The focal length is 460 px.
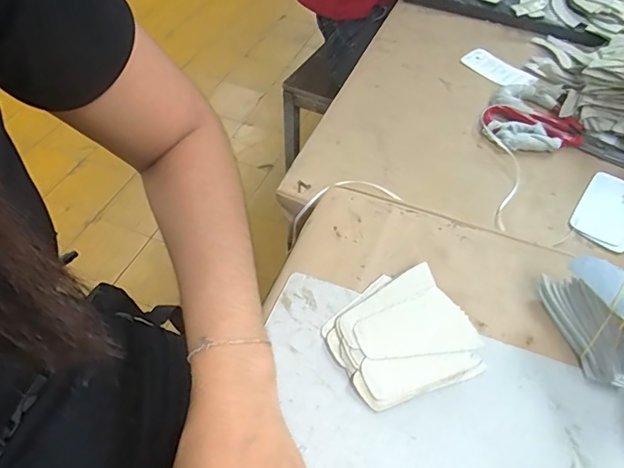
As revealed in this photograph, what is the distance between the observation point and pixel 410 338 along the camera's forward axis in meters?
0.342

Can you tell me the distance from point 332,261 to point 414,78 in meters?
0.338

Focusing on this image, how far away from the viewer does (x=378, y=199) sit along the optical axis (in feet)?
1.490

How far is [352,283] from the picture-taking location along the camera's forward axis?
39.4cm

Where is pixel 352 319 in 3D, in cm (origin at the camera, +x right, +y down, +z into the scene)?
(3.1, 6.6, 35.8)

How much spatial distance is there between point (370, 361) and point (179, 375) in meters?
0.227

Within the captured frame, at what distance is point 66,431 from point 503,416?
299mm

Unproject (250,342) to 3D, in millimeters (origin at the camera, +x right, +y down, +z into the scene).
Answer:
(-39, 69, 297)

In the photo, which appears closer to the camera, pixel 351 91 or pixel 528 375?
pixel 528 375

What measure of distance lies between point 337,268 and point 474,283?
0.118 m

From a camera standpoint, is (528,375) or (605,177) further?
(605,177)

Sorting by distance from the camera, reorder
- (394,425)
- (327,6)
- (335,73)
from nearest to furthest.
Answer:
1. (394,425)
2. (327,6)
3. (335,73)

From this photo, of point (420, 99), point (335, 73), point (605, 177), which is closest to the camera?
point (605, 177)

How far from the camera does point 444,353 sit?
0.339 meters

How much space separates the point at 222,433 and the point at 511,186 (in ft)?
1.333

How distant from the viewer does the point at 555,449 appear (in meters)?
0.315

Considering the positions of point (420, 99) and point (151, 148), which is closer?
point (151, 148)

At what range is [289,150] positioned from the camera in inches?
45.65

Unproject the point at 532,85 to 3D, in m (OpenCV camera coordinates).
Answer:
(0.293, -0.197, 0.613)

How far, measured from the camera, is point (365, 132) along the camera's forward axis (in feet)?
1.859

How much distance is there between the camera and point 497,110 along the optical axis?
0.577m

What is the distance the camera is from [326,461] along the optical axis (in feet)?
0.999
